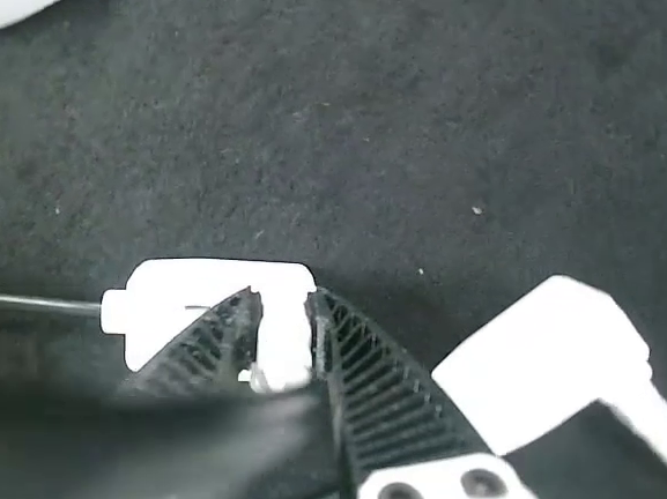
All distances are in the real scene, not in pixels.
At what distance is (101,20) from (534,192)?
0.122m

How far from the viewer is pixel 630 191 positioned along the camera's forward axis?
0.142 m

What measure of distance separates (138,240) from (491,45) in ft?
0.350

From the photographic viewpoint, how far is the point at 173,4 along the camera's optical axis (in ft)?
0.439

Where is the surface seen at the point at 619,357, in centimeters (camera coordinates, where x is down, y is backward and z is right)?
(2.3, -11.7, 6.2)

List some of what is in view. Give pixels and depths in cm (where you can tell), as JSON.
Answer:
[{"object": "white block", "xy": [200, 302]}, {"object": "white angled plug", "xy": [547, 359], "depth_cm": 12.0}]

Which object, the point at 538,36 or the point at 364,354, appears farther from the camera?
the point at 538,36

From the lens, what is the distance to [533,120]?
0.139 m

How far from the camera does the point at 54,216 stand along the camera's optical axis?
0.463 ft

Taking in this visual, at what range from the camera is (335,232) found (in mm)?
142

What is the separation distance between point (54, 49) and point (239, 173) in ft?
0.190

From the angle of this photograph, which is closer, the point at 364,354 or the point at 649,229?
the point at 364,354

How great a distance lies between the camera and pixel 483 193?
0.142m

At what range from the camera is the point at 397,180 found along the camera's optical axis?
5.54 inches

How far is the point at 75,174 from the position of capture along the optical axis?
0.140 metres

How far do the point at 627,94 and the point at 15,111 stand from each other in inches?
6.32

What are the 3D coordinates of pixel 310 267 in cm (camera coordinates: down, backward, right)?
(0.5, -14.3, -0.6)
